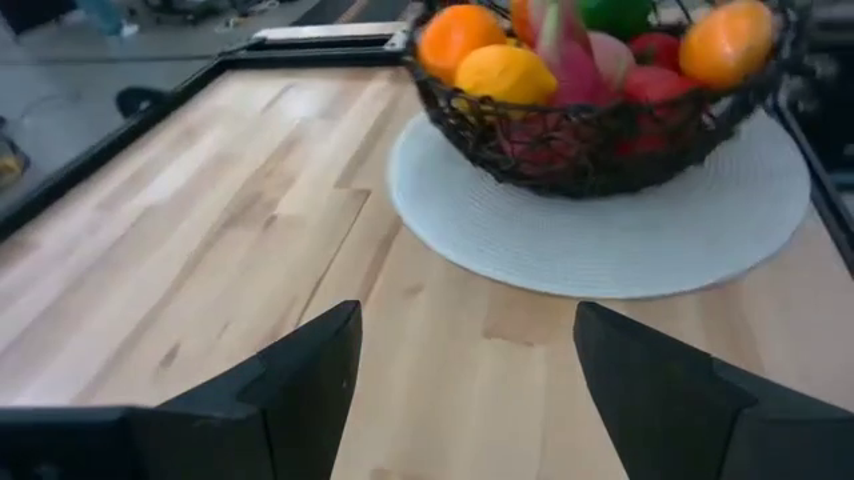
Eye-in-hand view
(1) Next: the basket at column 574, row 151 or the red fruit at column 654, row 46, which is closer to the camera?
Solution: The basket.
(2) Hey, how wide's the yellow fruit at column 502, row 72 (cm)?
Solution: 4.0 centimeters.
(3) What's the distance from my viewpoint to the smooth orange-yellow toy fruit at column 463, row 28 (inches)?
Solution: 12.6 inches.
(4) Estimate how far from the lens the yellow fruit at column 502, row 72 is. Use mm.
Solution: 297 millimeters.
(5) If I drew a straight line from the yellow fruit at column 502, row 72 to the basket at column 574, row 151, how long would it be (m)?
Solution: 0.074 meters.
